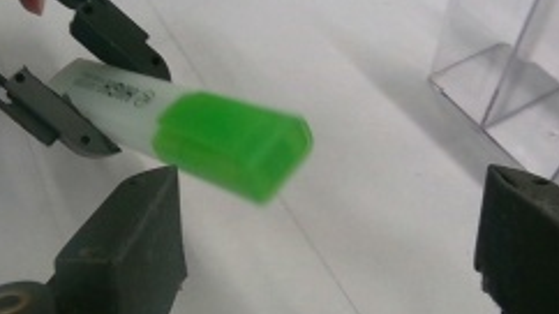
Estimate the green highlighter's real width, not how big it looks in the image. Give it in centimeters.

2.4 cm

